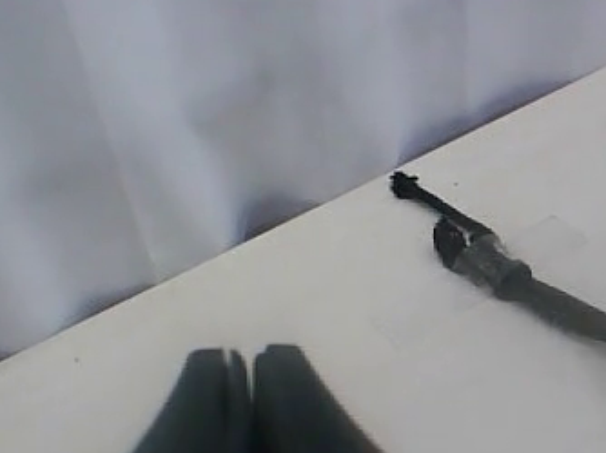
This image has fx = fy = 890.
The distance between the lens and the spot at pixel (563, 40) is 26.1 inches.
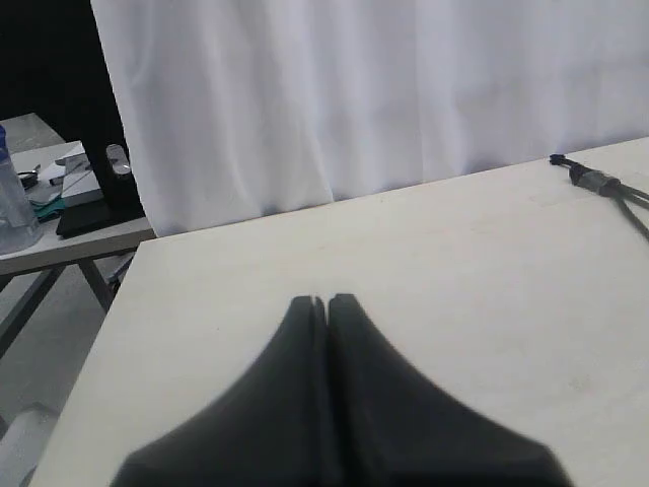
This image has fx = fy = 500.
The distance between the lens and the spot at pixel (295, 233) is 25.2 inches.
